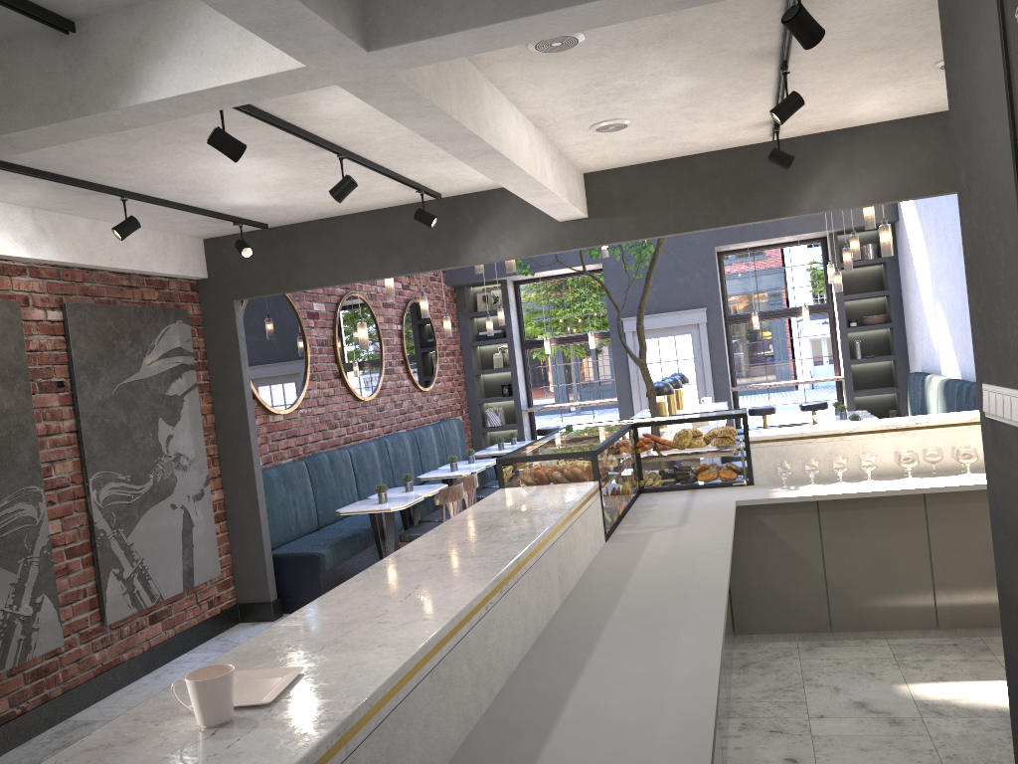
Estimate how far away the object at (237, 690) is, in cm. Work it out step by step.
Opposite edges: (195, 715), (301, 666)
True size ≈ 23.4 cm
Size in pixels = √((301 − 195)² + (715 − 666)²) = 117 px
Focal length ≈ 880 px
Depth = focal length × true size / size in pixels = 880 × 23.4 / 117 = 176.0 cm
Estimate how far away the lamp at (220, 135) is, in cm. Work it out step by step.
Opposite edges: (212, 130), (244, 152)
True size ≈ 16.0 cm
Size in pixels = √((244 − 212)² + (152 − 130)²) = 39 px
Depth = focal length × true size / size in pixels = 880 × 16.0 / 39 = 361.0 cm
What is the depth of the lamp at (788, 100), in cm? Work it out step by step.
Opposite edges: (787, 72), (772, 119)
True size ≈ 22.5 cm
Size in pixels = √((787 − 772)² + (119 − 72)²) = 49 px
Depth = focal length × true size / size in pixels = 880 × 22.5 / 49 = 404.1 cm
